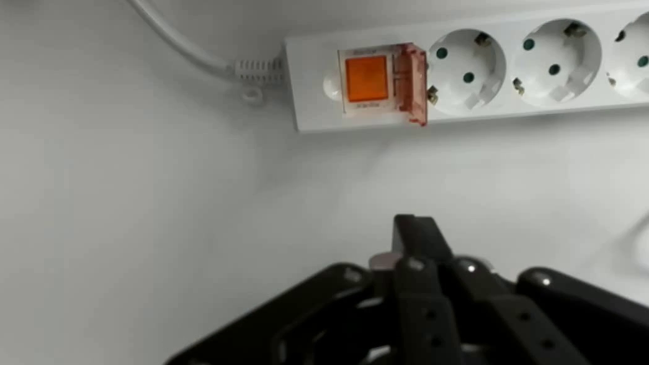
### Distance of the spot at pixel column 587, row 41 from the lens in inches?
8.5 in.

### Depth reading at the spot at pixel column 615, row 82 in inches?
8.8 in.

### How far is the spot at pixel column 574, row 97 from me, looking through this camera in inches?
8.8 in.

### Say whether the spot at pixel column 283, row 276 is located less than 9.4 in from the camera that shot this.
Nope.

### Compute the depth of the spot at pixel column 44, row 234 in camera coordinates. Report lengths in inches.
12.9 in.

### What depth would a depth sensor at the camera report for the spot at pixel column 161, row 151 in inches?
11.6 in.

